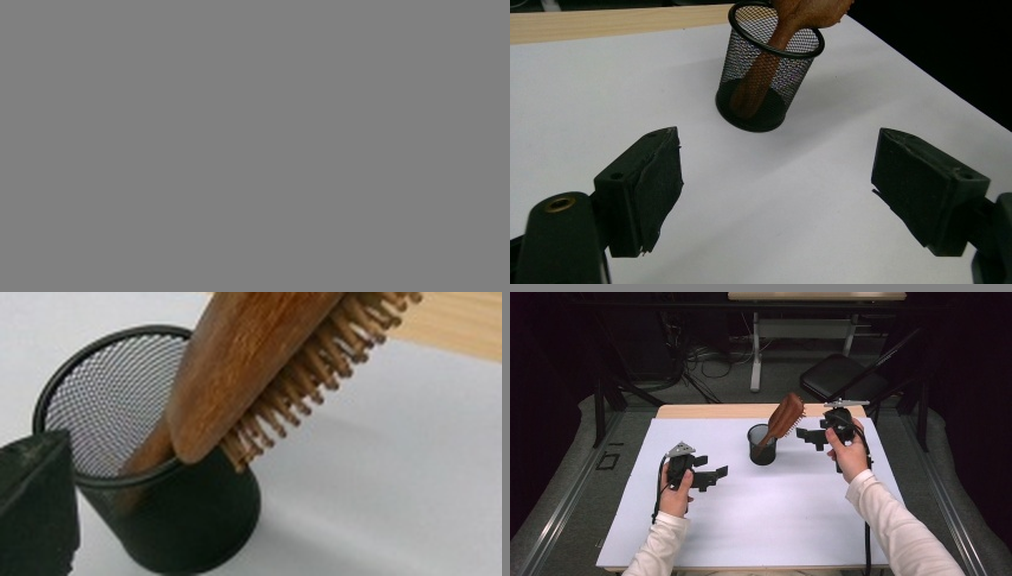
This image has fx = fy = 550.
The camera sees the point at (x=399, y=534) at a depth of 28.1 cm.
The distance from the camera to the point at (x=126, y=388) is 27.6 cm.
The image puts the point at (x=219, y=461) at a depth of 23.6 cm.
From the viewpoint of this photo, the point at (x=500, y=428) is 30.6 cm away.
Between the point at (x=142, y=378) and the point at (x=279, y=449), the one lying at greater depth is the point at (x=279, y=449).
